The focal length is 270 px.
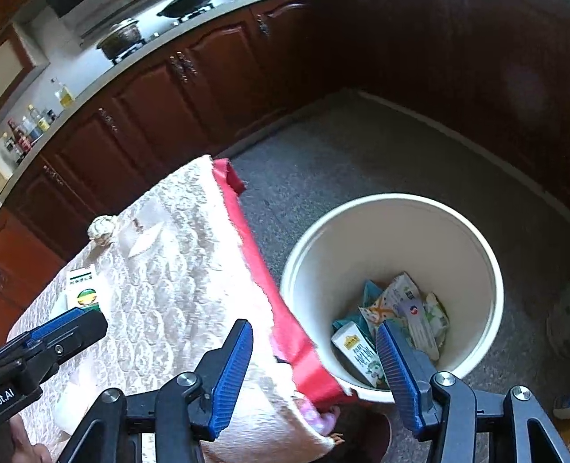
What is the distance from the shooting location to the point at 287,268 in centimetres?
34.7

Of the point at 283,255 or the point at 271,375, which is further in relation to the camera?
the point at 283,255

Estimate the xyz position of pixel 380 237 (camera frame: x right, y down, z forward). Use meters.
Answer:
(0.150, 0.008, 0.415)

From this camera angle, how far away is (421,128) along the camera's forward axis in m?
1.141

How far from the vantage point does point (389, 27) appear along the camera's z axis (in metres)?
0.892

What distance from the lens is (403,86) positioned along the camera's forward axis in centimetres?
109.8

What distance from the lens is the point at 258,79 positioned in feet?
4.172

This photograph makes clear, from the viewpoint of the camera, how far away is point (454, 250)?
340 millimetres

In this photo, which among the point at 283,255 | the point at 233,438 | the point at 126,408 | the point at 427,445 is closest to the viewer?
the point at 126,408

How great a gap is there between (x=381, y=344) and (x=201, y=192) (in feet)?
1.079

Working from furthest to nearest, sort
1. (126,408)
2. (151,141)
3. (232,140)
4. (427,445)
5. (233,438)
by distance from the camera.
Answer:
(232,140) > (151,141) > (427,445) > (233,438) > (126,408)

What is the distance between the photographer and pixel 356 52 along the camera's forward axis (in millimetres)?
1200

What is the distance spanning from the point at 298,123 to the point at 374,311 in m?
1.309

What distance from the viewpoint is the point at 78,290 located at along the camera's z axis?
11.85 inches

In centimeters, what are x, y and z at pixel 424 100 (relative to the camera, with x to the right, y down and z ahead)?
(62.0, -62.0, 103.9)

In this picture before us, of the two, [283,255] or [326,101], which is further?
[326,101]

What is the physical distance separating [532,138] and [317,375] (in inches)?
40.44

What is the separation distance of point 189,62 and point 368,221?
1185 mm

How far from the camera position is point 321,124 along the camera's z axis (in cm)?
142.4

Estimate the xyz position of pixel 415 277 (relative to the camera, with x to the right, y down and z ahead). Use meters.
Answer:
(0.242, 0.082, 0.466)

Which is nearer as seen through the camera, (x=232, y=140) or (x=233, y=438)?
(x=233, y=438)

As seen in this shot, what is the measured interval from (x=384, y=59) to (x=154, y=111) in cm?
111.5

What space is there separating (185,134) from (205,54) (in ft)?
1.394
